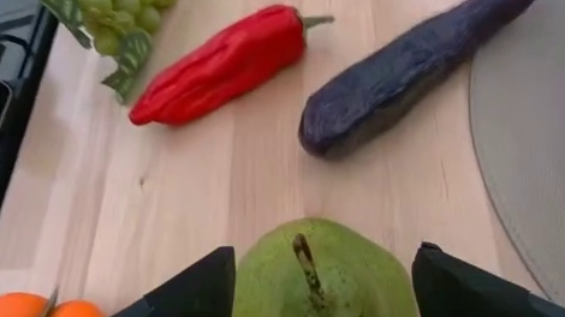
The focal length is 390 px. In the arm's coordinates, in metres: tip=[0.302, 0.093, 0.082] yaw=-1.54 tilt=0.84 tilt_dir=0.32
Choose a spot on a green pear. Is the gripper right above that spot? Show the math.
Green pear: pixel (320, 300)
Where the gripper would land: (332, 267)
Offset right in the picture ≈ -0.002 m
Offset up in the picture ≈ -0.011 m
Picture right, in the arm's axes = (cos(yaw), sin(yaw)) = (cos(-1.54), sin(-1.54)) = (0.031, -1.000)
Picture up, in the arm's axes = (-sin(yaw), cos(yaw)) = (1.000, 0.031)
Move = offset right × picture right + offset up × picture up = -0.002 × (0.031, -1.000) + (-0.011) × (1.000, 0.031) = (-0.011, 0.002) m
Goal = tip + move = (0.302, 0.093) + (-0.011, 0.002) = (0.291, 0.095) m
Length of the move = √((-0.011)² + 0.002²) = 0.011 m
Lined up (within 0.02 m)? 0.011 < 0.02, so yes
